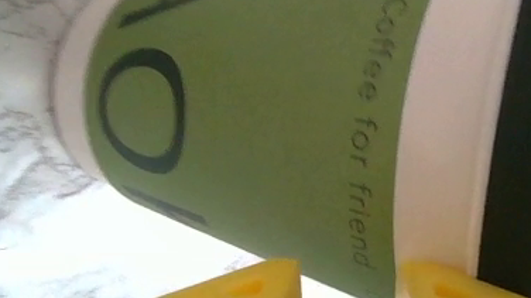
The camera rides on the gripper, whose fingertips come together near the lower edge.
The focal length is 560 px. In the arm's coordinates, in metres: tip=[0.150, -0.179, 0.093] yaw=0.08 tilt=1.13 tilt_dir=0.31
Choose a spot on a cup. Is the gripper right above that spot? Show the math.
Cup: at (278, 119)
Spot straight below the gripper: (351, 287)
Gap right in the image ≈ 0.006 m, after correcting for the viewing angle (in raw pixels, the point is left of the landing spot)
Gap up in the image ≈ 0.026 m
Image right, in the arm's axes = (cos(yaw), sin(yaw)) = (cos(0.08), sin(0.08)) = (0.997, 0.080)
Image up, in the arm's axes = (-sin(yaw), cos(yaw)) = (-0.080, 0.997)
Move = gap right * image right + gap up * image up = 0.006 * (0.997, 0.080) + 0.026 * (-0.080, 0.997) = (0.004, 0.026) m
Goal = tip + move = (0.150, -0.179) + (0.004, 0.026) = (0.154, -0.153) m
Length of the move = sqrt(0.004^2 + 0.026^2) = 0.026 m
Lined up (within 0.02 m)? 0.026 >= 0.02, so no
